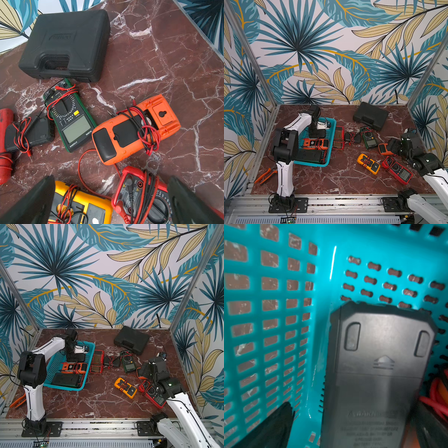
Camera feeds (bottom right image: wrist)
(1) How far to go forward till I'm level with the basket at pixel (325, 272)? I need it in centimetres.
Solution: 5.1 centimetres
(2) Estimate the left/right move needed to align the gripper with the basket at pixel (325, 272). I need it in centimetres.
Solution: 2.2 centimetres to the left
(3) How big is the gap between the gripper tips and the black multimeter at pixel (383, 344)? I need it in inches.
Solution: 2.1 inches
